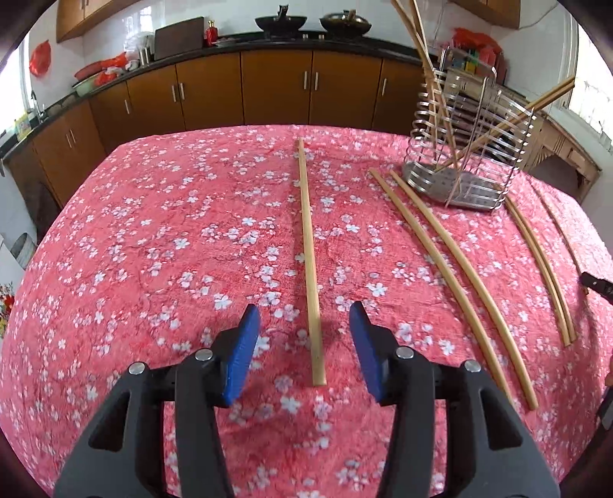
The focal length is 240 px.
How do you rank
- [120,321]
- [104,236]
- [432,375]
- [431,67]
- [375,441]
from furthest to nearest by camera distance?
[104,236] → [431,67] → [120,321] → [375,441] → [432,375]

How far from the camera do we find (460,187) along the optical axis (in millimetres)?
211

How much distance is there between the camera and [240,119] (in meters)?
1.155

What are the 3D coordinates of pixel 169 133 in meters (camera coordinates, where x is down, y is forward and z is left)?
(-0.710, 1.150, 0.841)

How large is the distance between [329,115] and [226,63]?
0.646 m

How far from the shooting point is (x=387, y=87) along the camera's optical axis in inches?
39.93

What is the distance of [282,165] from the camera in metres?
0.228

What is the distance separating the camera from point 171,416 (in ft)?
0.274

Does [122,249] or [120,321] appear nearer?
[120,321]

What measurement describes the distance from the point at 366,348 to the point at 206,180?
20.3cm

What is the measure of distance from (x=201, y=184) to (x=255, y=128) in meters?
0.141

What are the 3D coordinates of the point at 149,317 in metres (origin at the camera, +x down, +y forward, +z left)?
(0.042, 0.118, 0.097)

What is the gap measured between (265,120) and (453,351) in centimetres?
135.5

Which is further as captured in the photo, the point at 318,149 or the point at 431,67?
the point at 318,149

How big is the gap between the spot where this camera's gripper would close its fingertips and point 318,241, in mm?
53

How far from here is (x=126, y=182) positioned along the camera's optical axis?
0.678 feet

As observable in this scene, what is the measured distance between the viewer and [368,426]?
0.293 feet

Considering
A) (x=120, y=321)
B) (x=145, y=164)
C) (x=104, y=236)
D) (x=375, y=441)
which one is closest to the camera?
(x=375, y=441)

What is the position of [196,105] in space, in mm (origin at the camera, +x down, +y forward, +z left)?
(-804, 1047, 616)

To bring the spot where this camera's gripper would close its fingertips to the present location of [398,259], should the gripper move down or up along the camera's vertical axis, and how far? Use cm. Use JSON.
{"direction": "up", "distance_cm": 2.8}

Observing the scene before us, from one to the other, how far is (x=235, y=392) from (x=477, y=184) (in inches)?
12.20

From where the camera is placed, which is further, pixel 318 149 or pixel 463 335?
pixel 318 149

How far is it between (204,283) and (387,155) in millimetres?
243

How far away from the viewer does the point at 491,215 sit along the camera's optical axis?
0.204 m

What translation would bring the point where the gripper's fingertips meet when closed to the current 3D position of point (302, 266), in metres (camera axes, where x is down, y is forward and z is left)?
(-0.024, 0.020, 0.002)

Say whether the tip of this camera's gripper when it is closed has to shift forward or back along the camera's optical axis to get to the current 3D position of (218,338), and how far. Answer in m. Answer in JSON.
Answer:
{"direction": "back", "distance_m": 0.045}

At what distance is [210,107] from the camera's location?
3.520 ft
